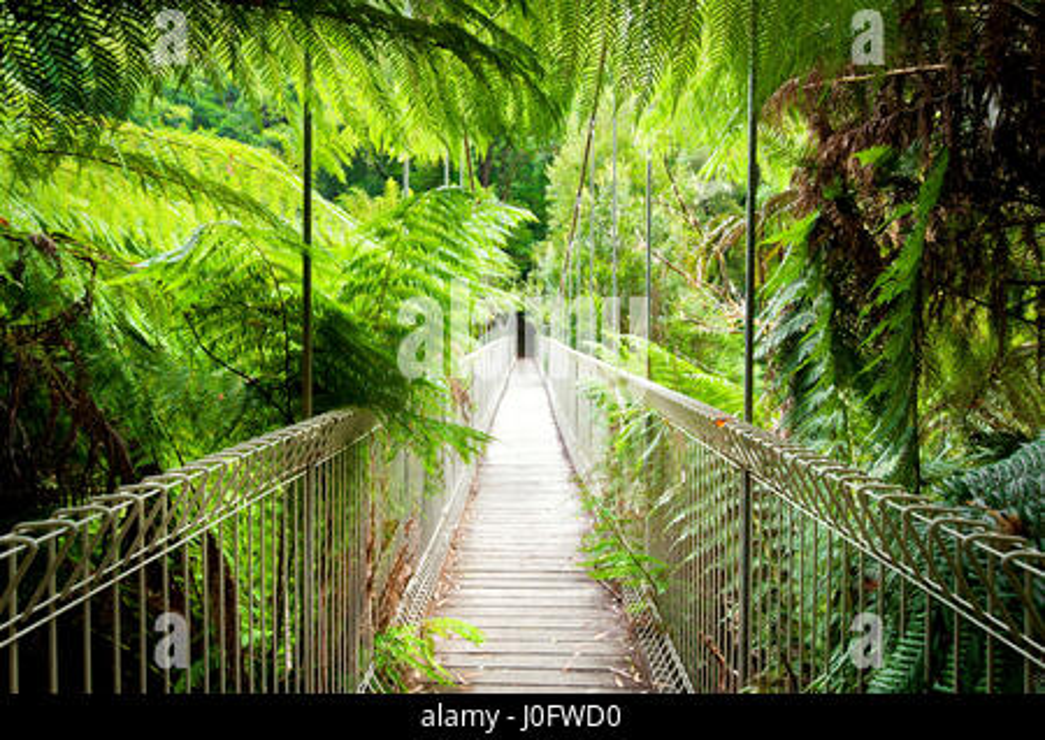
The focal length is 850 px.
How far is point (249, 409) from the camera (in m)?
2.83
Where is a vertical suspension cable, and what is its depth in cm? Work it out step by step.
Location: (307, 247)
Endpoints: (307, 52), (307, 414)
Span in the image = 414 − 52 = 362 px
Actual span ≈ 110.0 cm
Depth = focal length × actual span ÷ span in the image = 850 × 110.0 ÷ 362 = 258.3 cm
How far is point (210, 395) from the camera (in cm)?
275.6
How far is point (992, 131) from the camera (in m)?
2.42
